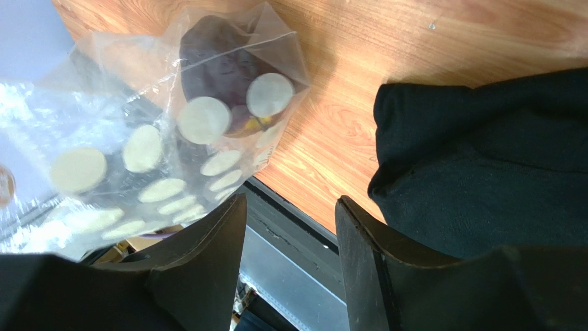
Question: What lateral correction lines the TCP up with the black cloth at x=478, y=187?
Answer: right 10.5 centimeters

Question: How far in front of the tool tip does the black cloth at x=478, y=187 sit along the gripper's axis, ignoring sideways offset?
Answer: approximately 1.2 centimeters

